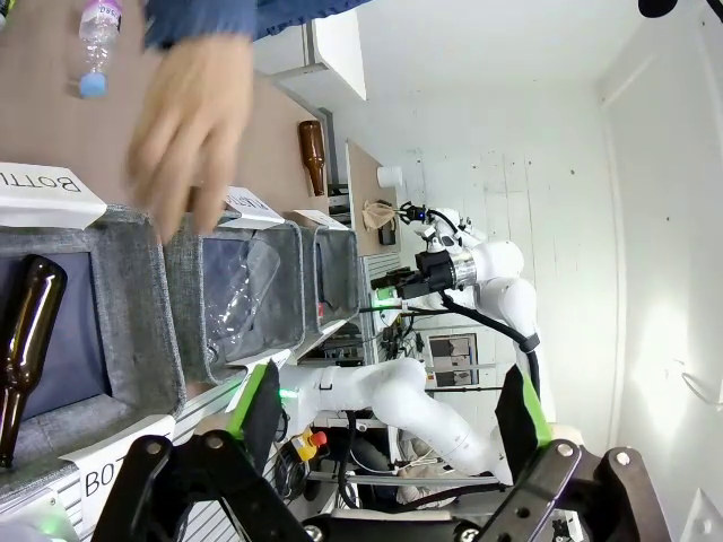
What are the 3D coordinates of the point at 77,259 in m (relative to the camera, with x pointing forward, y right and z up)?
(0.380, -0.316, 0.020)

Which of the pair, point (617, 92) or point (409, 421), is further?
point (617, 92)

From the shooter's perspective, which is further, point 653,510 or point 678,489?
point 678,489

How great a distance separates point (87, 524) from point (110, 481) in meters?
0.063

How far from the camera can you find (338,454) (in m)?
1.192

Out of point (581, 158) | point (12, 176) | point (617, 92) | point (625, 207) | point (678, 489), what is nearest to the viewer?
point (12, 176)

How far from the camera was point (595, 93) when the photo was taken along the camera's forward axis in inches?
113.59

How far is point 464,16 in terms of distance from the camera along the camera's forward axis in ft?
7.129

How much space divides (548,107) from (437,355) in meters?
2.281

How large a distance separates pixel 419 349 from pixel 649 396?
71.34 inches

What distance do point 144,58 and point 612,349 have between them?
369.2cm

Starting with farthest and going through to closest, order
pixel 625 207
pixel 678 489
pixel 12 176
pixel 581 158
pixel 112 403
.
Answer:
pixel 581 158 > pixel 625 207 > pixel 678 489 > pixel 112 403 > pixel 12 176

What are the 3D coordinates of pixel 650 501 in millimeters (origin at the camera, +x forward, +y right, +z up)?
(70, 70, -54)

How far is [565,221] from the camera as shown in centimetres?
313.3

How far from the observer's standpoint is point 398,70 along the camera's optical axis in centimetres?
299.5

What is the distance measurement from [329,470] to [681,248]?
2.360 metres

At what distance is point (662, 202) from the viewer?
215.6 cm

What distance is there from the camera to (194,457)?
0.095 m

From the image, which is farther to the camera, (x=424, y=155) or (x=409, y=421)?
(x=424, y=155)

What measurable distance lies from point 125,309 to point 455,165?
3.344 m

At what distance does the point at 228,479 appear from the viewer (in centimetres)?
8.7

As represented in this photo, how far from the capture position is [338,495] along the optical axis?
3.670ft

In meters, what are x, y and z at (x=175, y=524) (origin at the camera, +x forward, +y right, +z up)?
(0.088, -0.050, -0.067)
